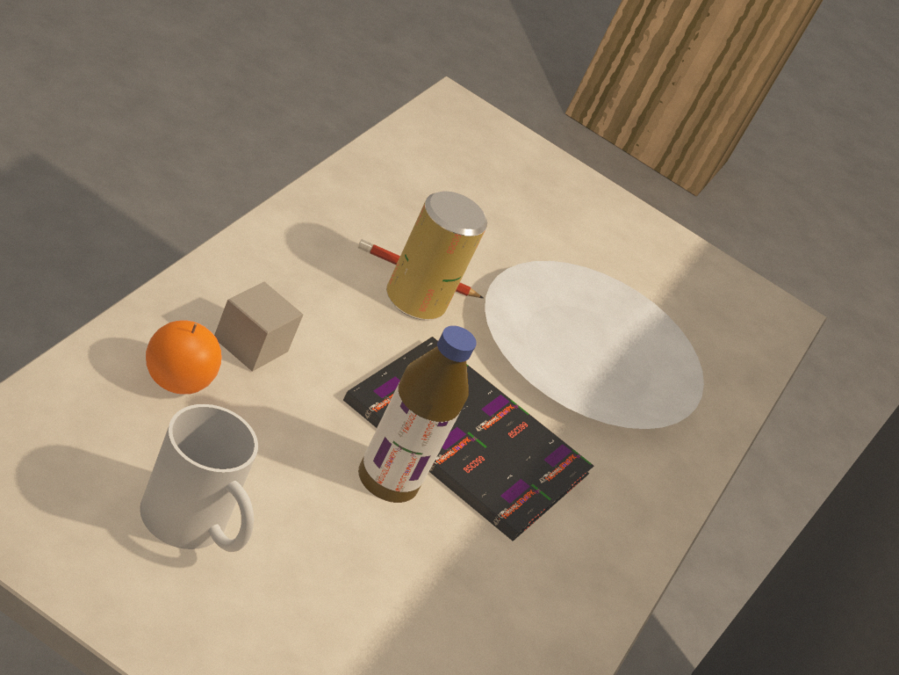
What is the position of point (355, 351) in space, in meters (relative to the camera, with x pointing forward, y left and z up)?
(1.511, 0.092, -0.013)

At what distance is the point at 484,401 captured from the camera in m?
1.51

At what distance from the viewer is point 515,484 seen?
1436 mm

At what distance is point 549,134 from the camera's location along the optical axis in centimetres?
321.8

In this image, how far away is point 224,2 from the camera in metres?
3.13

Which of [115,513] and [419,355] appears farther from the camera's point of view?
[419,355]

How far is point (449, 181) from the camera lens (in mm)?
1793

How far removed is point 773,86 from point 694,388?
231.5cm

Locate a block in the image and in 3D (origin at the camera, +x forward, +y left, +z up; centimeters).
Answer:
(258,326), at (140.8, 17.3, 1.0)

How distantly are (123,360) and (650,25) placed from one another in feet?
6.51

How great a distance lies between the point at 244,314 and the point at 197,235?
46.09 inches

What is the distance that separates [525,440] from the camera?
4.879ft

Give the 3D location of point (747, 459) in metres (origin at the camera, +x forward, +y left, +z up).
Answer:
(2.656, -0.509, -0.207)

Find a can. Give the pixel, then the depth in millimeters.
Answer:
(436, 255), 1527 millimeters

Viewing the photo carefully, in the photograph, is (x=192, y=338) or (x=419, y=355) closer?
(x=192, y=338)

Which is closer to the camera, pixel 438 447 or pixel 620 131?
pixel 438 447

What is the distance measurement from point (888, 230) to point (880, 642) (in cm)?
249.8

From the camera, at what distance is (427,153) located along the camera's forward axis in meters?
1.82

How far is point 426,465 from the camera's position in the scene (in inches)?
53.42
